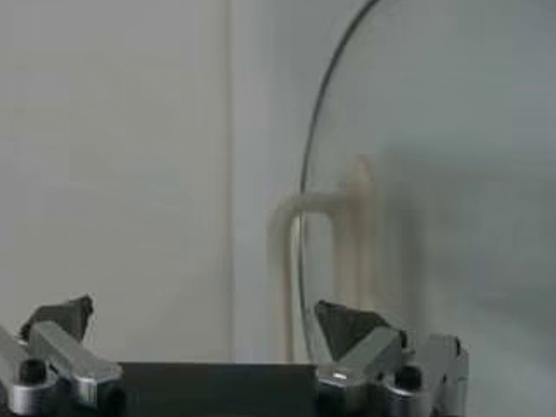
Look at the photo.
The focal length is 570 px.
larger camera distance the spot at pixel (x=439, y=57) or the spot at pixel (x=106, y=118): spot at pixel (x=106, y=118)
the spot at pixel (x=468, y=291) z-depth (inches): 10.2
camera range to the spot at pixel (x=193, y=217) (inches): 25.1
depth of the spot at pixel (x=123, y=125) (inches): 24.0
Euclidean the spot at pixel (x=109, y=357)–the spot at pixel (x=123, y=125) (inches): 10.2
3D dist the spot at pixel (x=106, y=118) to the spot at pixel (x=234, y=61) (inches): 6.0
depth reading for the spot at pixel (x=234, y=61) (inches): 23.9
